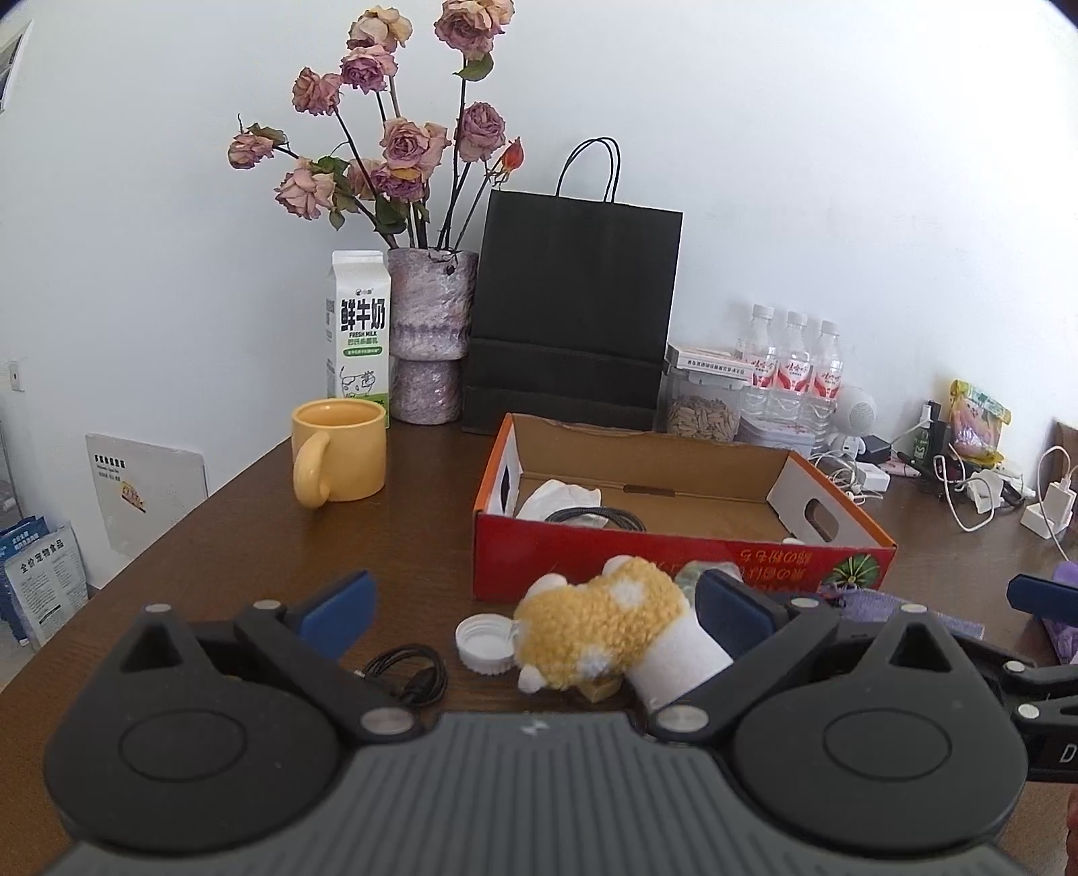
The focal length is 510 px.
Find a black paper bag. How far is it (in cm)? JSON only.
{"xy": [574, 287], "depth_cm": 62.2}
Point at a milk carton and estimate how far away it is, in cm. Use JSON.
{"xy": [357, 311], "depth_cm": 58.2}
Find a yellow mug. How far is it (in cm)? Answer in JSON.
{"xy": [338, 436], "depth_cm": 43.1}
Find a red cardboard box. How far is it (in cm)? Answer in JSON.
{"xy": [705, 500], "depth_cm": 54.3}
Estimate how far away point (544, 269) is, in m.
0.618
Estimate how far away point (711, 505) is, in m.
0.531
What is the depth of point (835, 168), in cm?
62.3
